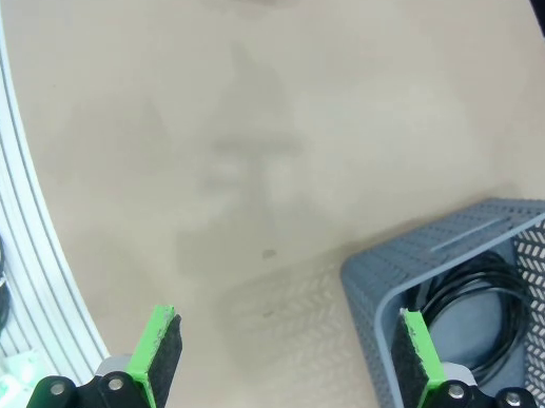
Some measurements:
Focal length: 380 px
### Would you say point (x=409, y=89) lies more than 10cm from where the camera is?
Yes

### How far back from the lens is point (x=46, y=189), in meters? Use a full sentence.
Point (x=46, y=189) has a depth from the camera of 0.33m.

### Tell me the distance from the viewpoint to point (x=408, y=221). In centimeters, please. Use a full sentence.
Measured from the camera, point (x=408, y=221) is 36cm away.

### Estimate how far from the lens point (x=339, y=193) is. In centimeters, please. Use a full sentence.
The estimated depth of point (x=339, y=193) from the camera is 35cm.

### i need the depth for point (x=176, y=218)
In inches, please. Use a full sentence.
In camera coordinates, point (x=176, y=218) has a depth of 13in.

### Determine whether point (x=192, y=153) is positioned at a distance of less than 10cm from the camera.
No

